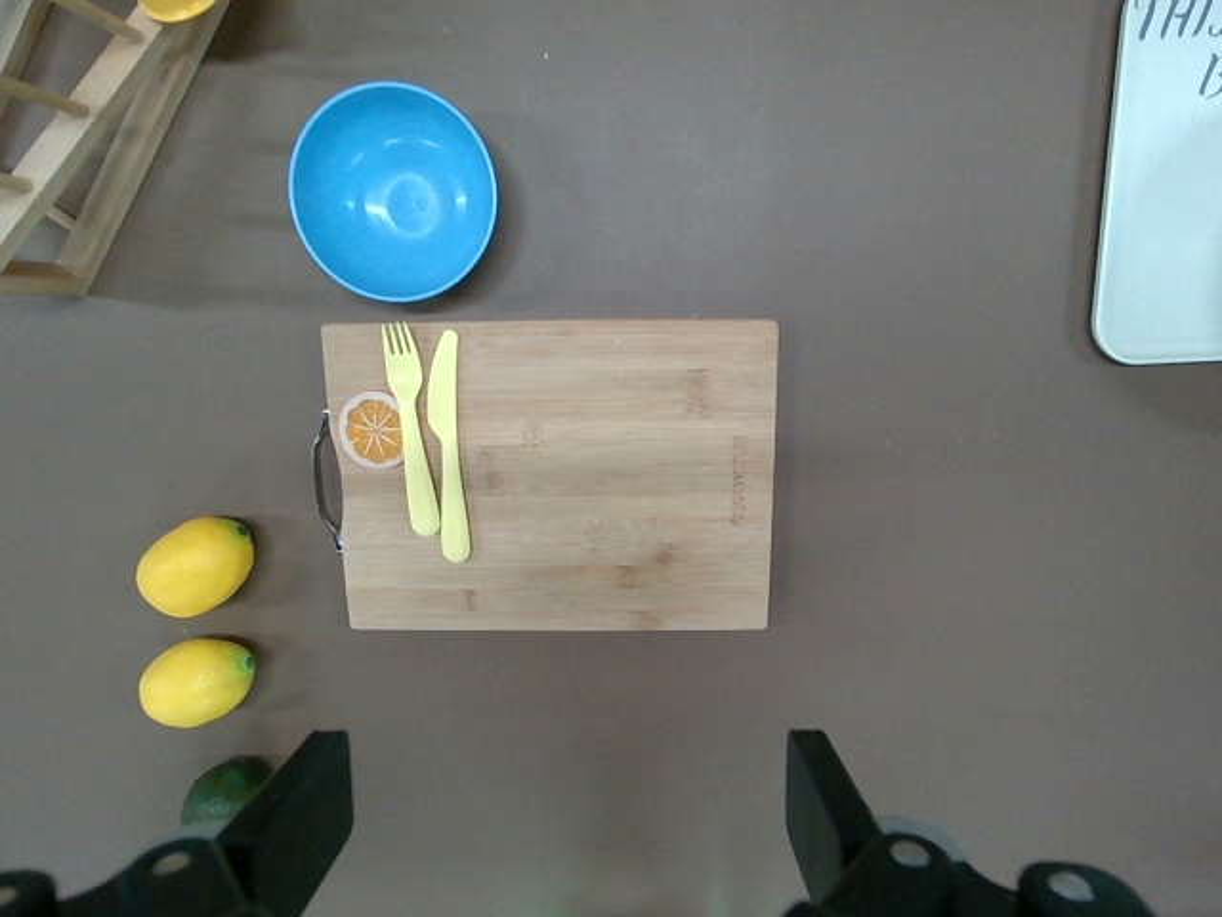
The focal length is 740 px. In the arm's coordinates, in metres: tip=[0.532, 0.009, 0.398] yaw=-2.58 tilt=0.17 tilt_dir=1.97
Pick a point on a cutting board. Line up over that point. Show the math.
Cutting board: pixel (621, 438)
Spot straight below the gripper: (616, 418)
Offset right in the image ≈ 0.003 m
Offset up in the image ≈ -0.015 m
Image right, in the arm's axes = (cos(yaw), sin(yaw)) = (cos(-2.58), sin(-2.58)) = (-0.846, -0.533)
Image up, in the arm's axes = (-sin(yaw), cos(yaw)) = (0.533, -0.846)
Move = offset right · image right + offset up · image up = 0.003 · (-0.846, -0.533) + (-0.015) · (0.533, -0.846) = (-0.011, 0.011) m
Goal = tip + move = (0.532, 0.009) + (-0.011, 0.011) = (0.521, 0.020) m
Distance to move = √((-0.011)² + 0.011²) = 0.016 m
Lined up already (within 0.02 m)? 0.016 < 0.02, so yes
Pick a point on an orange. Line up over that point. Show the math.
Orange: pixel (371, 438)
Spot straight below the gripper: (616, 418)
Offset right in the image ≈ -0.181 m
Offset up in the image ≈ -0.011 m
Image right, in the arm's axes = (cos(yaw), sin(yaw)) = (cos(-2.58), sin(-2.58)) = (-0.846, -0.533)
Image up, in the arm's axes = (-sin(yaw), cos(yaw)) = (0.533, -0.846)
Move = offset right · image right + offset up · image up = -0.181 · (-0.846, -0.533) + (-0.011) · (0.533, -0.846) = (0.147, 0.106) m
Goal = tip + move = (0.532, 0.009) + (0.147, 0.106) = (0.679, 0.115) m
Distance to move = √(0.147² + 0.106²) = 0.181 m
Lined up already (within 0.02 m)? 0.181 ≥ 0.02, so no
